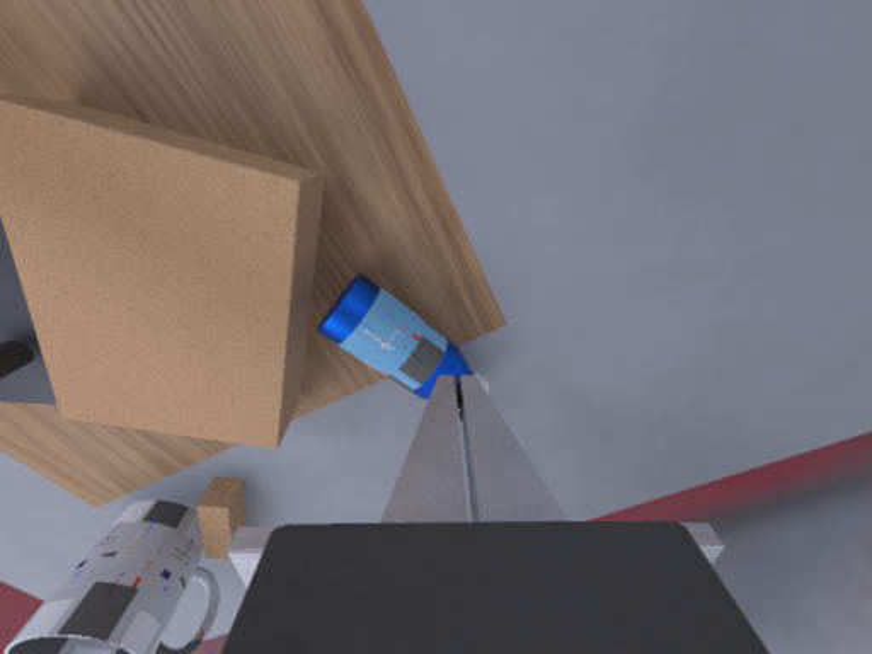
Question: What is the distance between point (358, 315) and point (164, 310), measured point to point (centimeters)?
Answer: 10 cm

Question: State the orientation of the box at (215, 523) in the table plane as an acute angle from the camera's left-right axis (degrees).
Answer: 78°

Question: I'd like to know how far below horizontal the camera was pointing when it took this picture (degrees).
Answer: 62°

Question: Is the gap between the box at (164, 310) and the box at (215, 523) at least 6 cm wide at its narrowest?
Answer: Yep

